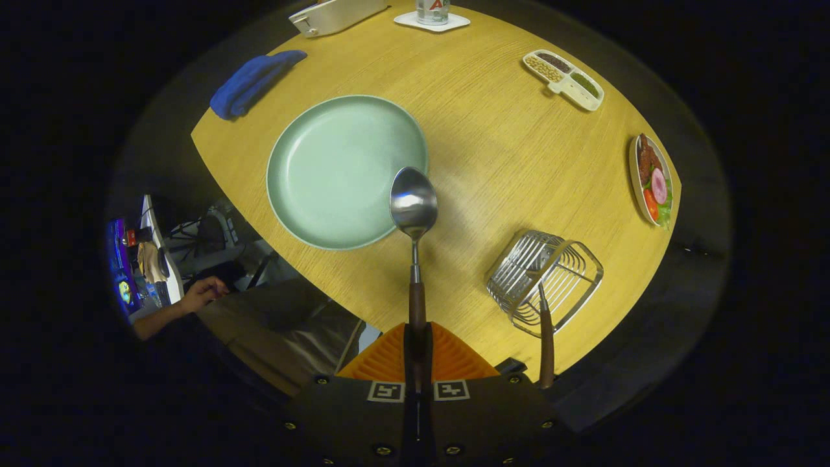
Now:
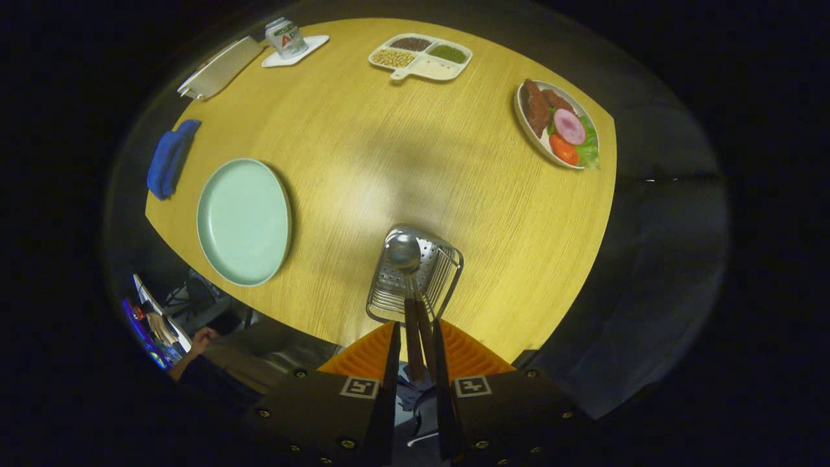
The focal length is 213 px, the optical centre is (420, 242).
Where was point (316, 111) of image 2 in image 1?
[470, 86]
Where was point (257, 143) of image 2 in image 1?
[386, 91]
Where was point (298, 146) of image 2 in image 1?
[443, 113]
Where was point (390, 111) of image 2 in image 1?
[542, 118]
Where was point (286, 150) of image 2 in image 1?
[427, 111]
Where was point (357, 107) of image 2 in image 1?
[513, 101]
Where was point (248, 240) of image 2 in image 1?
[336, 193]
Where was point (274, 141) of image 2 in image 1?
[412, 96]
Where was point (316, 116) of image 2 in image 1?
[469, 91]
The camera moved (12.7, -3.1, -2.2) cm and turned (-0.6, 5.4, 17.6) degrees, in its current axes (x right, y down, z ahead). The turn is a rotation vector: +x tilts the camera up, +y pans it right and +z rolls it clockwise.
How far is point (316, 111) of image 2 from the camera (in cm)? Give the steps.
Match in image 1: (470, 86)
Lens distortion: too large to triangulate
Depth ≈ 23.4 cm
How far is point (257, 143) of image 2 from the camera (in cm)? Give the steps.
Match in image 1: (386, 91)
Lens distortion: too large to triangulate
Depth ≈ 23.1 cm
